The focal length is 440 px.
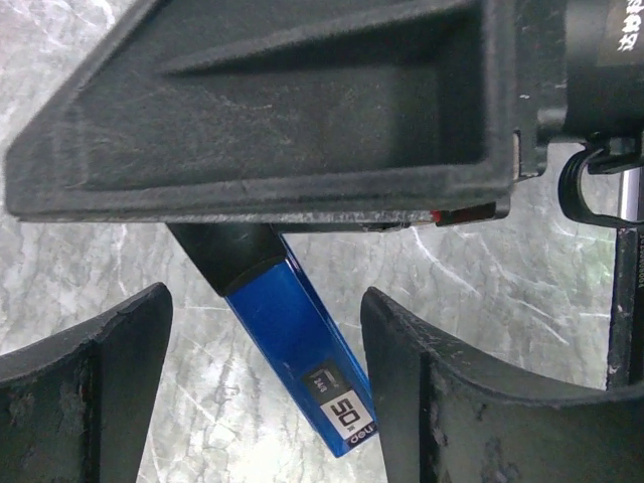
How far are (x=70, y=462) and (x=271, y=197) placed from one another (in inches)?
2.41

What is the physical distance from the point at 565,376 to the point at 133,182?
0.257 m

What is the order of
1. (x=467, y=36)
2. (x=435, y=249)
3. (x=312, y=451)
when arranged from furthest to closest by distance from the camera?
(x=435, y=249)
(x=312, y=451)
(x=467, y=36)

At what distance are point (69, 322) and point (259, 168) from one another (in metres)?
0.200

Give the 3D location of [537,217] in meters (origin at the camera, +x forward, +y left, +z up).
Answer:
(0.276, -0.130, 0.014)

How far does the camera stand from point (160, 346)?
13.0 cm

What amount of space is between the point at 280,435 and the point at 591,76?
195 millimetres

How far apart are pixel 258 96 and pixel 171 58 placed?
0.016m

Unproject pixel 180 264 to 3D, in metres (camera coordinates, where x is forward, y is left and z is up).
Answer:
(0.234, 0.078, -0.013)

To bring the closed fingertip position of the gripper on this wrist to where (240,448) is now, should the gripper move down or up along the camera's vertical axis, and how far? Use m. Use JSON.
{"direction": "down", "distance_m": 0.085}

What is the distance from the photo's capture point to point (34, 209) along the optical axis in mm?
68

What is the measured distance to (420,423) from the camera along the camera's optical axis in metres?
0.088

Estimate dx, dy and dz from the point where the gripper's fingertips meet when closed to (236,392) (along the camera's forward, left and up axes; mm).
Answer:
(71, 24, -59)

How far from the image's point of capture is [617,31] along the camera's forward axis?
0.096 meters

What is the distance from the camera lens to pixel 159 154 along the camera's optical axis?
0.068 m

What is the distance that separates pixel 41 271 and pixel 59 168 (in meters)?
0.189

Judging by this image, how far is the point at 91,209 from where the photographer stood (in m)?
0.067

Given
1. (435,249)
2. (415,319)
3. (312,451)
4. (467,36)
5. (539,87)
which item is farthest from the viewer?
(435,249)

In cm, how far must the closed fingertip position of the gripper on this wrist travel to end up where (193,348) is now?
9.6

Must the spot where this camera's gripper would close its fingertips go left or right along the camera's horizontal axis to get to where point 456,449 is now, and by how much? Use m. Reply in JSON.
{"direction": "right", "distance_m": 0.041}

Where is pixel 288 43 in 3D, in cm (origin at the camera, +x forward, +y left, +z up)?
(6.3, 0.5, 2.9)

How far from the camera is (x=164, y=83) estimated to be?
6.8 centimetres

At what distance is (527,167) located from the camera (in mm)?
83

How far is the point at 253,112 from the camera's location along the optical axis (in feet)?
0.223

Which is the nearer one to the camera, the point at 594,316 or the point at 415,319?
the point at 415,319

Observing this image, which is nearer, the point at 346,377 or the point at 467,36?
the point at 467,36

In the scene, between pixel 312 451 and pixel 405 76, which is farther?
pixel 312 451
